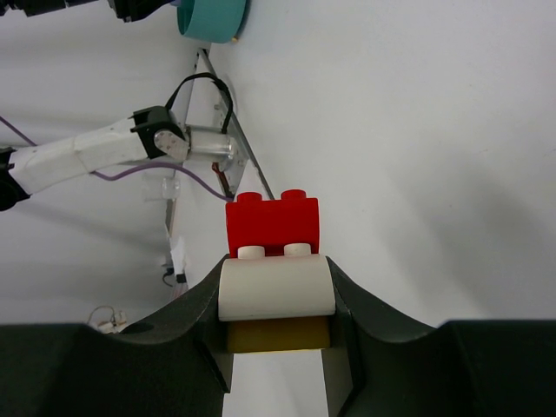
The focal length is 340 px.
Input: Guess how far the yellow brick seen at (278, 334) is from the lens.
(1) 0.072 m (2) 0.102 m (3) 0.144 m
Output: 2
Input: Ranking the spot at pixel (149, 103) and the white rounded brick seen at (276, 291) by distance from the camera, which comes out farther?
(1) the spot at pixel (149, 103) (2) the white rounded brick seen at (276, 291)
Output: 1
Input: Farther one, the red brick seen at (271, 224) or the spot at pixel (385, 330)?
(1) the red brick seen at (271, 224) (2) the spot at pixel (385, 330)
Output: 1
Input: Along the viewing direction, how far away is the spot at pixel (220, 56)?
(1) 0.710 m (2) 1.390 m (3) 0.185 m (4) 0.362 m
Output: 1
Input: Report the depth value at the spot at pixel (49, 289).
(1) 1.262 m (2) 0.648 m
Output: 1
Input: Depth reading at the spot at pixel (57, 27)?
(1) 0.726 m (2) 0.347 m
Output: 1
